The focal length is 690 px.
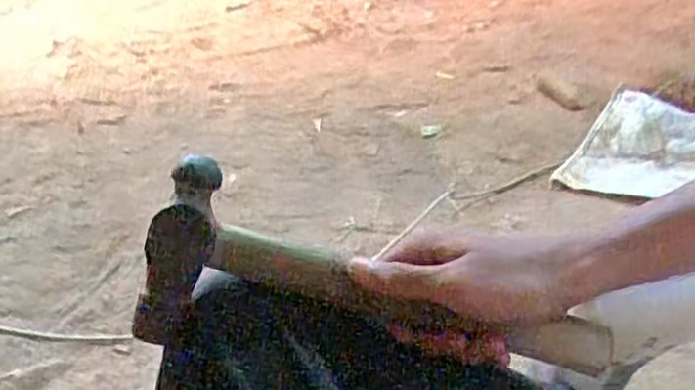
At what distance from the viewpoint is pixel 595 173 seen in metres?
1.637

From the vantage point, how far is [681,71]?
2258 millimetres

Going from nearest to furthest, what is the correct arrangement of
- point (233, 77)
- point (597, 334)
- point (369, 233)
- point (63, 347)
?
point (597, 334)
point (63, 347)
point (369, 233)
point (233, 77)

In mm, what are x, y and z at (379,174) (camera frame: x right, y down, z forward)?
(78, -50, 1674)

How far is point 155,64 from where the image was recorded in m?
2.583

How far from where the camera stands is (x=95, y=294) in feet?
4.466

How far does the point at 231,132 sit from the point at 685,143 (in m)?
1.230

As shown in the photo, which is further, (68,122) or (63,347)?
(68,122)

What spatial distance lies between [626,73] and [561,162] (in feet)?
2.368

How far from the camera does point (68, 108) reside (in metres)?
2.126

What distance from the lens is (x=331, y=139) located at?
6.054 ft

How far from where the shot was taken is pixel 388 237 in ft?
4.870

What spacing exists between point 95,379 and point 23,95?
4.396 feet

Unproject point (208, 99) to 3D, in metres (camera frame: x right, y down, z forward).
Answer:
(-0.436, -0.301, 2.197)

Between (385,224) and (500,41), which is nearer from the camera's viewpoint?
(385,224)

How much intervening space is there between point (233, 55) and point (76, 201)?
3.372ft

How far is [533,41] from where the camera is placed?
2255mm

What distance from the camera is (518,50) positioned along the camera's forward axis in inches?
86.82

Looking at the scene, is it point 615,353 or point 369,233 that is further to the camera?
point 369,233

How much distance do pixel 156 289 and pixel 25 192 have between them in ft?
4.897

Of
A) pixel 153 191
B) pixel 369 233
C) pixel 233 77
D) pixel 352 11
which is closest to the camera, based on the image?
pixel 369 233

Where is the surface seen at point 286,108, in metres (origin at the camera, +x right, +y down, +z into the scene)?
(-0.187, -0.269, 2.155)

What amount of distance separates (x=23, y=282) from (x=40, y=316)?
113 mm
